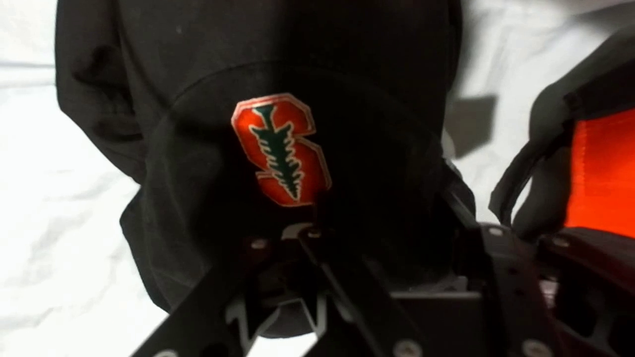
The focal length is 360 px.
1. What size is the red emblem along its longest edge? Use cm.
It comes to about 4.6 cm.
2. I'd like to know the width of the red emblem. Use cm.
The red emblem: about 2.6 cm.
